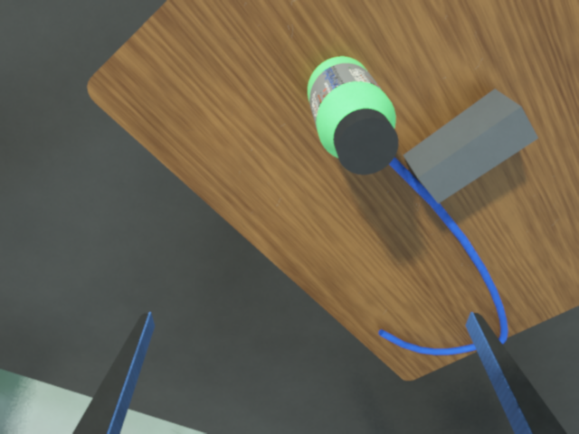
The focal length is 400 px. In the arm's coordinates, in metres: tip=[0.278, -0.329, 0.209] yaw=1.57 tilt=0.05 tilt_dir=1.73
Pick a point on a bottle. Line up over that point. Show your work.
Bottle: pixel (353, 116)
Spot straight below the gripper: (286, 124)
Offset right in the image ≈ 0.028 m
Offset up in the image ≈ 0.037 m
Image right, in the arm's axes = (cos(yaw), sin(yaw)) = (cos(1.57), sin(1.57)) = (0.001, 1.000)
Image up, in the arm's axes = (-sin(yaw), cos(yaw)) = (-1.000, 0.001)
Move = offset right × image right + offset up × image up = 0.028 × (0.001, 1.000) + 0.037 × (-1.000, 0.001) = (-0.037, 0.028) m
Target = tip + move = (0.278, -0.329) + (-0.037, 0.028) = (0.241, -0.301) m
Distance to move = √((-0.037)² + 0.028²) = 0.046 m
Lined up to begin with (within 0.02 m)? 0.046 ≥ 0.02, so no
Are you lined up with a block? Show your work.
Block: pixel (470, 145)
Spot straight below the gripper: (286, 124)
Offset right in the image ≈ 0.117 m
Offset up in the image ≈ -0.002 m
Image right, in the arm's axes = (cos(yaw), sin(yaw)) = (cos(1.57), sin(1.57)) = (0.001, 1.000)
Image up, in the arm's axes = (-sin(yaw), cos(yaw)) = (-1.000, 0.001)
Move = offset right × image right + offset up × image up = 0.117 × (0.001, 1.000) + (-0.002) × (-1.000, 0.001) = (0.002, 0.117) m
Target = tip + move = (0.278, -0.329) + (0.002, 0.117) = (0.280, -0.212) m
Distance to move = √(0.002² + 0.117²) = 0.117 m
Lined up (within 0.02 m)? 0.117 ≥ 0.02, so no
